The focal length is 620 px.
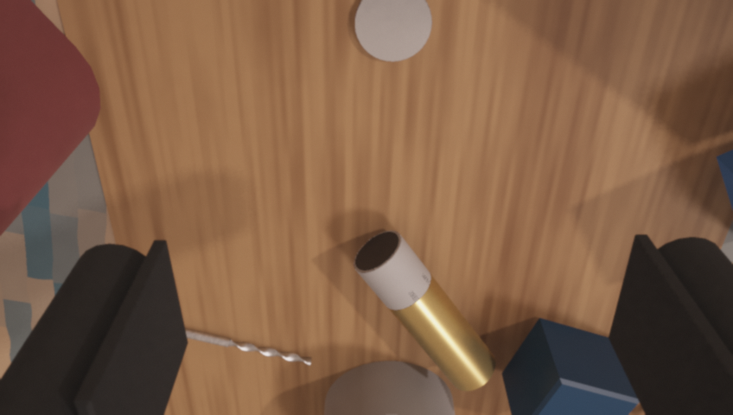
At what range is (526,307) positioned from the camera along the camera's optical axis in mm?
224

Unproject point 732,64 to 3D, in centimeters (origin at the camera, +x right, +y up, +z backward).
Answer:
(10.3, 4.0, -17.5)

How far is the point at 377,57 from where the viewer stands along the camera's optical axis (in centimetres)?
17.2

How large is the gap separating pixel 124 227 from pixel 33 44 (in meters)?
0.068

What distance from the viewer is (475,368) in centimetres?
21.6

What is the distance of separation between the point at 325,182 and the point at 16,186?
8.7 centimetres

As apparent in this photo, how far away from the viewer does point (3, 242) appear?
8.27 inches

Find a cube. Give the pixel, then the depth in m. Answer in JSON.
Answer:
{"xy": [566, 374], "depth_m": 0.204}

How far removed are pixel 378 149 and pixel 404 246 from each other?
1.25 inches

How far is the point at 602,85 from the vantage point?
0.179 m

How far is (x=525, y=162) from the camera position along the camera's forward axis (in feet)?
0.631

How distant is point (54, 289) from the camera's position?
221 mm

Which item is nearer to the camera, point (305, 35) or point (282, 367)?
point (305, 35)

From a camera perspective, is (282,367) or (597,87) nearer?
(597,87)

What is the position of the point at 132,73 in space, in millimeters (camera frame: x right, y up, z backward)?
(-66, 38, -177)

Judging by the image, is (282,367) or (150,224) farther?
(282,367)

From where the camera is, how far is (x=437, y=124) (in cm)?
18.6

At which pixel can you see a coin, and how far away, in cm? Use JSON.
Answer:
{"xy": [392, 28], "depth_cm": 16.8}

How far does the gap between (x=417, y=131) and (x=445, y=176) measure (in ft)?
0.059

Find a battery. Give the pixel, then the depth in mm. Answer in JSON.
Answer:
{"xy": [424, 309], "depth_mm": 201}
